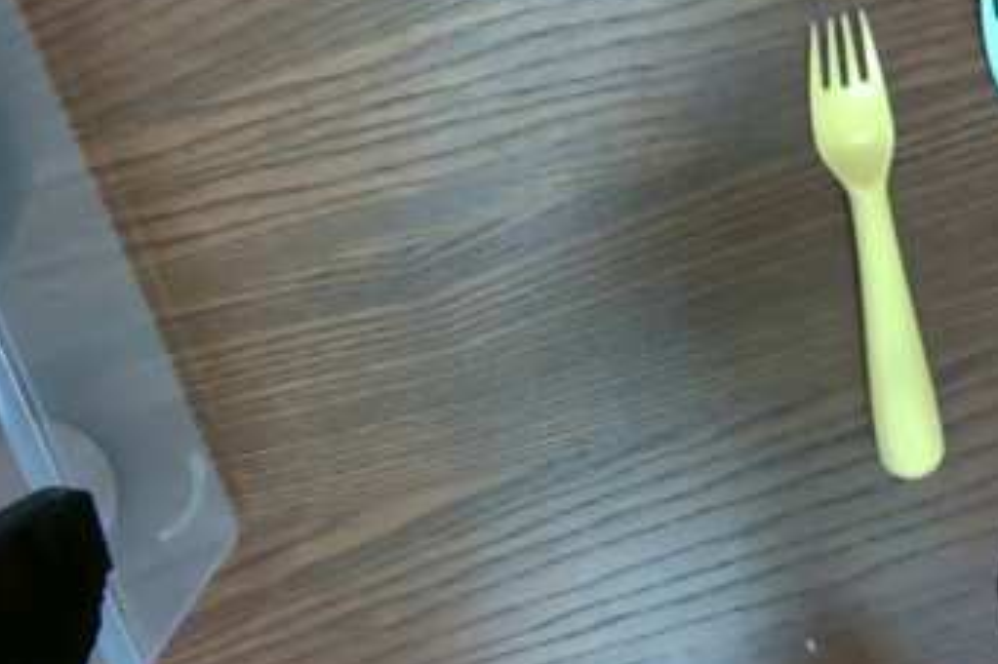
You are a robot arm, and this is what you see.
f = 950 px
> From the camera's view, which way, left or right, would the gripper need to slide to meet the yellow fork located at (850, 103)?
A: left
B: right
B
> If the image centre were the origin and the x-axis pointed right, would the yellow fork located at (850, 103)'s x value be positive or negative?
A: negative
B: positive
B
